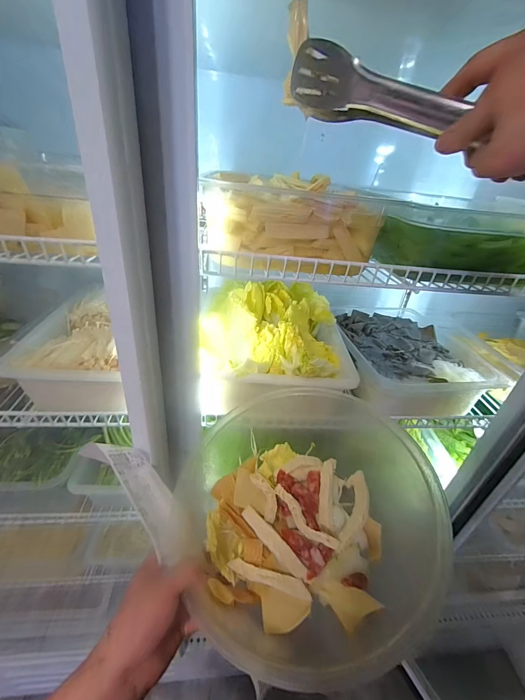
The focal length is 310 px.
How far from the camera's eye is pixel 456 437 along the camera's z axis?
0.769 metres

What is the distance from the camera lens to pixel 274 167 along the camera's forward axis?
2.449 ft

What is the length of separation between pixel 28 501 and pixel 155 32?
31.19 inches

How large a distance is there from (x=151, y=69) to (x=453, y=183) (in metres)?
0.768

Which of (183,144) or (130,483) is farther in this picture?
(130,483)

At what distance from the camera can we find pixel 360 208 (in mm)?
361

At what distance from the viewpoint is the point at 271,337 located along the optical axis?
0.544 metres

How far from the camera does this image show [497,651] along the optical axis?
1.036 meters

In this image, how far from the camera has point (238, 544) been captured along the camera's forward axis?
1.209 feet

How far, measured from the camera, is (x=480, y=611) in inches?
43.15

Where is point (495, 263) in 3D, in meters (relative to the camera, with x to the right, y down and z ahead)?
(0.324, -0.120, 0.425)

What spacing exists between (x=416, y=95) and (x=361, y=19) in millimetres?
402

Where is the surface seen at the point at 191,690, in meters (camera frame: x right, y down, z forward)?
(-0.248, 1.193, 1.072)

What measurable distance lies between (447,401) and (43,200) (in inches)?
25.87

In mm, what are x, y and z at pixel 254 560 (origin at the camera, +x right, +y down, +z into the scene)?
(-9, 247, 360)

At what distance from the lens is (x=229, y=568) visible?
1.151 feet

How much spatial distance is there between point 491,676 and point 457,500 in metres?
0.972

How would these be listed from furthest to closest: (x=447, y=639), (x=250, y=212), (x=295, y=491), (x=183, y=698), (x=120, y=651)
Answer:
(x=447, y=639), (x=183, y=698), (x=295, y=491), (x=250, y=212), (x=120, y=651)

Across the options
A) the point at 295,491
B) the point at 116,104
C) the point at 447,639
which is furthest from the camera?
the point at 447,639

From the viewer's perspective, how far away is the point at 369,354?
616mm

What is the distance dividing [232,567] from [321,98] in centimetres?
49.3

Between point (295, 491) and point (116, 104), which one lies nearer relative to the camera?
point (116, 104)

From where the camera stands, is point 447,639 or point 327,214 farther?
point 447,639
